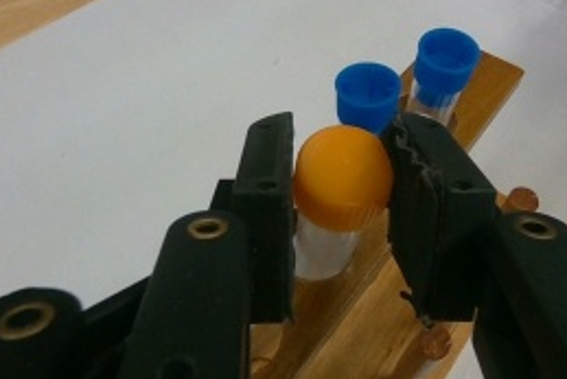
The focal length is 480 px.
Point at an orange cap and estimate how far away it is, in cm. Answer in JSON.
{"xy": [344, 176], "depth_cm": 8.6}
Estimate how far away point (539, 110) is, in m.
0.279
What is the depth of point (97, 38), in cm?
32.3
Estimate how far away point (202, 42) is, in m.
0.320
